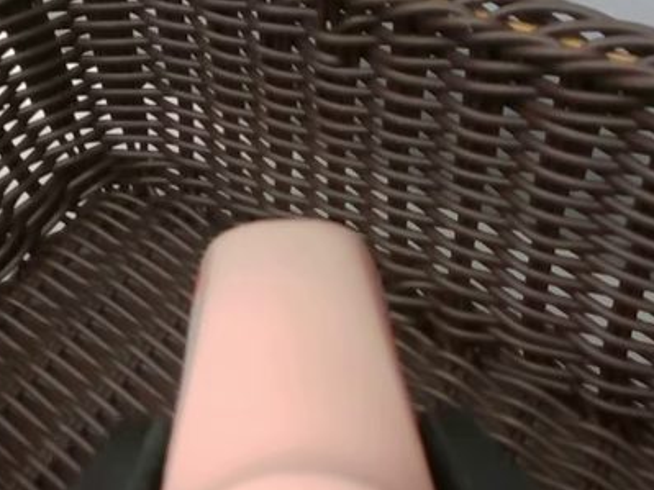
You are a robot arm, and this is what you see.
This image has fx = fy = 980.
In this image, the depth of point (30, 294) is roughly 30.1 cm.
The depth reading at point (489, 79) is 22.6 cm.
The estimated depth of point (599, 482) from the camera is 25.0 cm.
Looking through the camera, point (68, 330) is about 29.3 cm away.
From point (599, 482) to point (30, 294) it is 17.1 cm.
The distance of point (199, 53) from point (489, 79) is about 9.4 cm.
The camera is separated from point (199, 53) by 28.2 cm.
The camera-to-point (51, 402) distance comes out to 27.8 cm.
